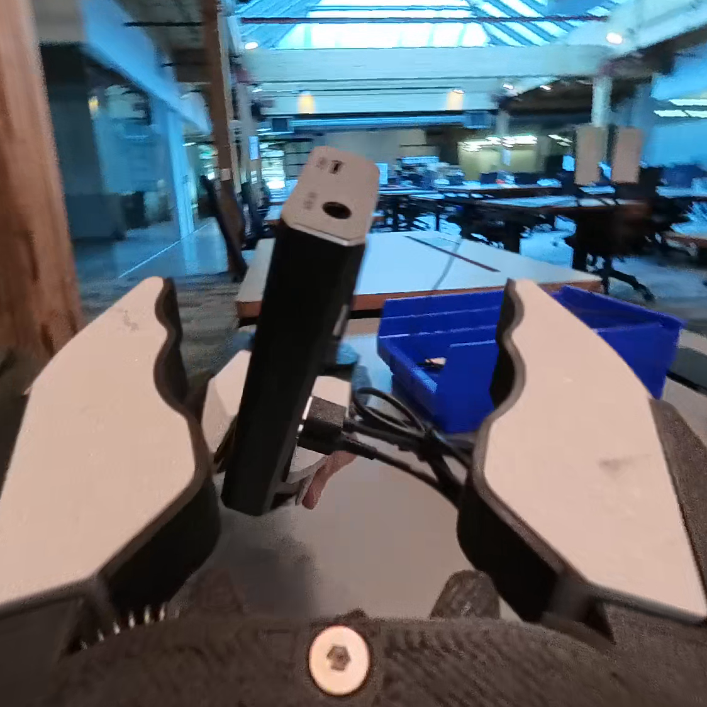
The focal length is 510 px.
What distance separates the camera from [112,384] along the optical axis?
8.9 cm

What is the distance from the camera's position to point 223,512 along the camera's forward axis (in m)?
0.43

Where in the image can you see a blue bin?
(604, 330)

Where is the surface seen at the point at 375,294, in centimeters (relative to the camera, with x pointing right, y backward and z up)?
(4.0, -99.7, 12.2)

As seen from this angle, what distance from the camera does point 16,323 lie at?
2.801ft

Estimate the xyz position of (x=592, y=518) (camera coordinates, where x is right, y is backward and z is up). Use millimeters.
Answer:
(32, -71, -22)

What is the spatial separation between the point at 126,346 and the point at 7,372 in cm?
37.3

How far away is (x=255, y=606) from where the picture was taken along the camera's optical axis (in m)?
0.34

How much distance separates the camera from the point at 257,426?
0.19m

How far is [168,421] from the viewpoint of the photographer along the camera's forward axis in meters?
0.08

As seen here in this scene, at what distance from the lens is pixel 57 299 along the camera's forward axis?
913mm

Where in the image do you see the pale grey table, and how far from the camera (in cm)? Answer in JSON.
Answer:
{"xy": [395, 546], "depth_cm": 39.2}

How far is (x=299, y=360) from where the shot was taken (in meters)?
0.17
